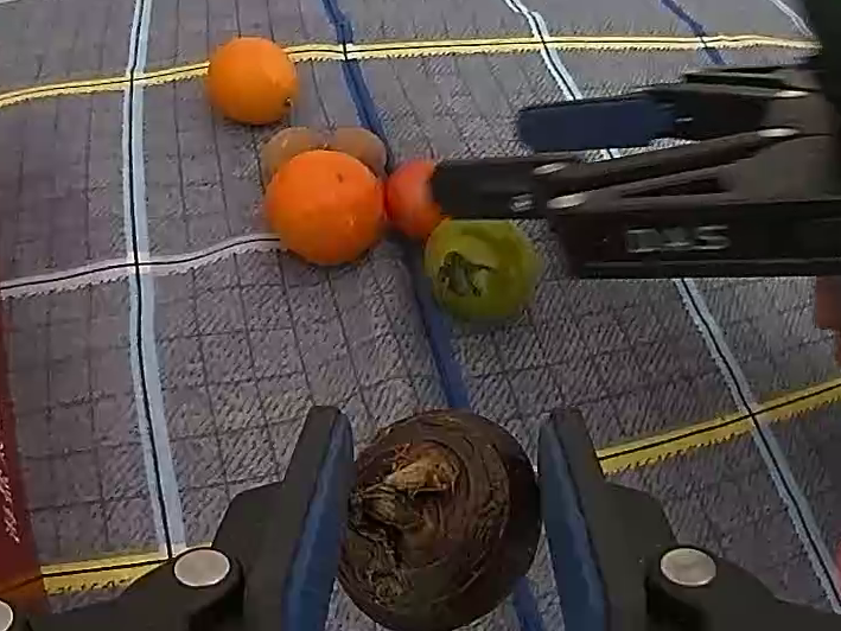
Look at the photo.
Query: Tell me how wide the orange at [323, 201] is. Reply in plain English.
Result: Side to side, the width of the orange at [323, 201] is about 41 mm.
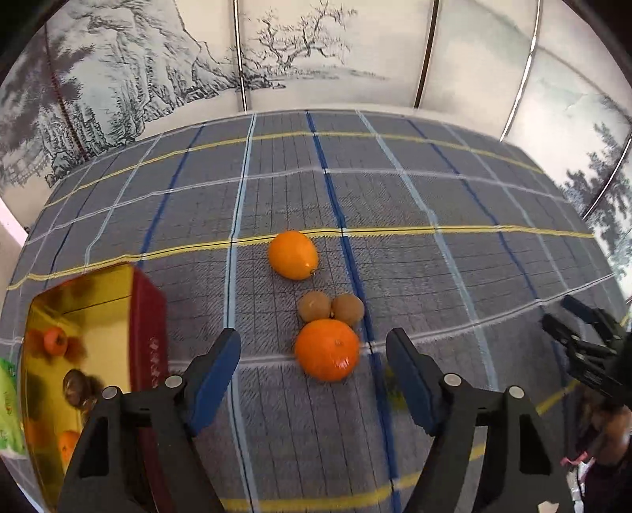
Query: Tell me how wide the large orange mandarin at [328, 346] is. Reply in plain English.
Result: Side to side, the width of the large orange mandarin at [328, 346] is about 39 mm.
